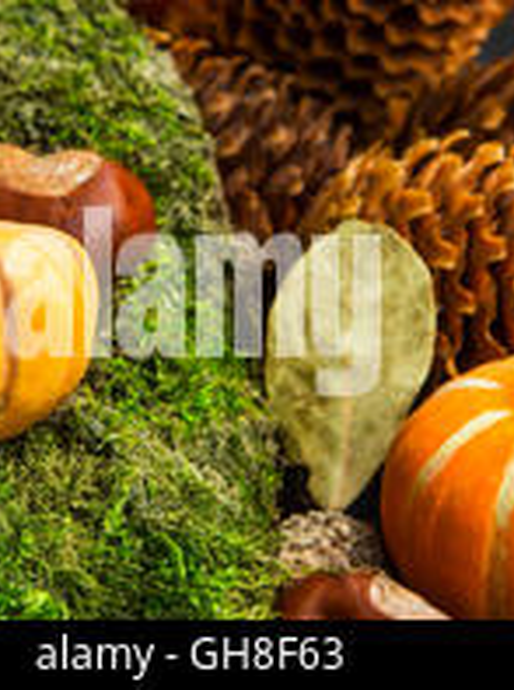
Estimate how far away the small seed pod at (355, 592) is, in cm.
57.6
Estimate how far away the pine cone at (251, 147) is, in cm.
66.6
